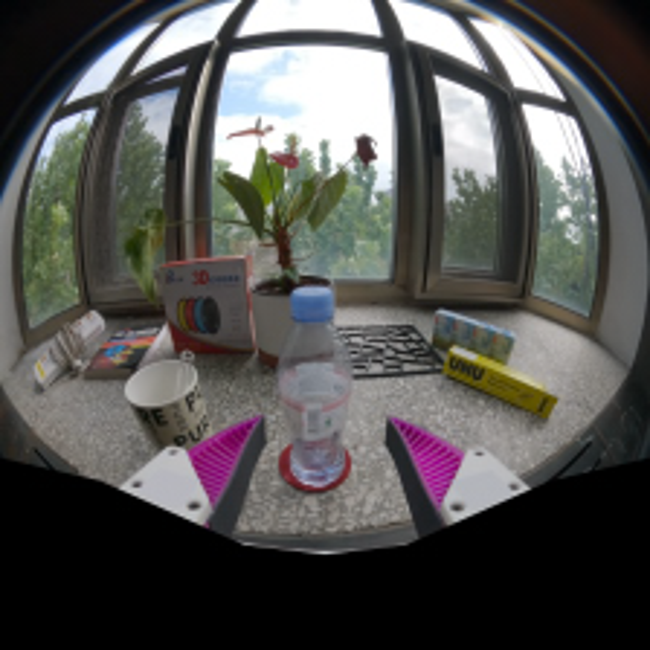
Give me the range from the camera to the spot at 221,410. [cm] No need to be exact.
Maybe 37 centimetres.

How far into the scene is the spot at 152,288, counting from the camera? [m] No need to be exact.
Looks like 0.45 metres.

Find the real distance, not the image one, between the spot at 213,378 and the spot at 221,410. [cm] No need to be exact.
I get 10 centimetres.

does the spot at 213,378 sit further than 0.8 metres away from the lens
no

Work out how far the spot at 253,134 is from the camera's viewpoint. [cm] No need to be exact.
Roughly 38 centimetres from the viewpoint.

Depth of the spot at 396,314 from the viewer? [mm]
781 millimetres from the camera.

